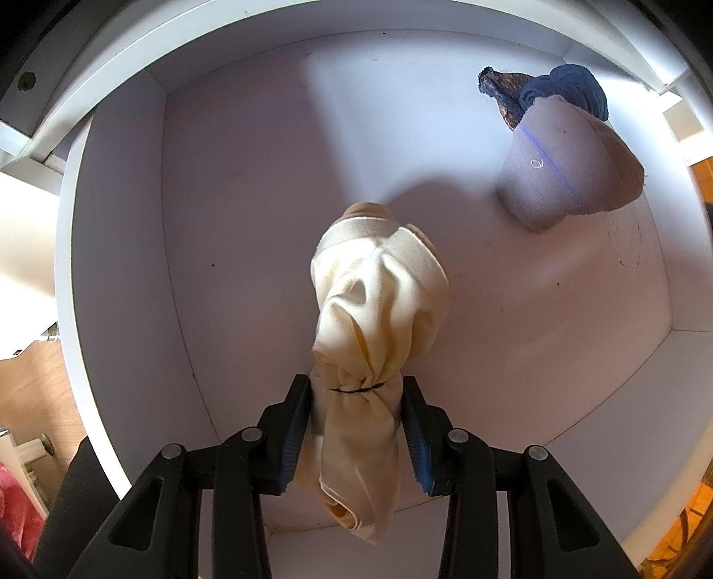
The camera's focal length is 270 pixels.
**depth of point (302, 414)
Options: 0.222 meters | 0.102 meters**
0.102 meters

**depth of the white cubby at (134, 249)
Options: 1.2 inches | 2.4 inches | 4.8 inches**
4.8 inches

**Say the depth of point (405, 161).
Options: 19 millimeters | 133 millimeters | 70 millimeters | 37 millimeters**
133 millimeters

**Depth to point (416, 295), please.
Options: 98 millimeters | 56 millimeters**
98 millimeters

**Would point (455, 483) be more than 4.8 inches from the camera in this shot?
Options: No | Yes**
No

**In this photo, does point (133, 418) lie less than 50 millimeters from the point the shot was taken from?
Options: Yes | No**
No

